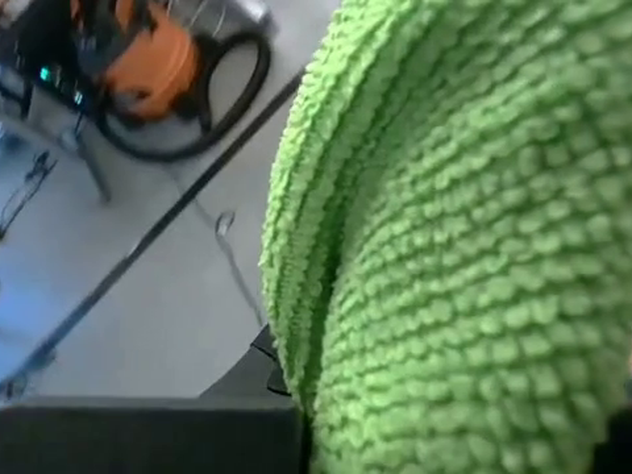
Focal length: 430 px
Which of the spot at x=159, y=52 and the spot at x=102, y=181 is at the greater distance from the camera? Answer in a sentence.
The spot at x=102, y=181 is more distant.
Which of the spot at x=206, y=67 and the spot at x=169, y=348 is at the greater distance from the camera? Answer in a sentence.
The spot at x=206, y=67 is more distant.
Which of the spot at x=82, y=379 and the spot at x=221, y=32 is at the greater distance from the camera? Answer in a sentence.
The spot at x=221, y=32 is more distant.
how far away is the spot at x=102, y=181 from the spot at x=59, y=337
(Unit: metres) Roughly is fine. Tell me briefly.
Around 0.9 metres, point to point.
Depth reading at the spot at x=59, y=337, in metres? Roughly is fine. Answer in a sentence.
It's 2.0 metres away.
Estimate the real-world distance between the spot at x=206, y=67 and the spot at x=169, y=348. (Unit: metres) Roughly is fine. Tell me briefly.
About 1.4 metres, straight-line.
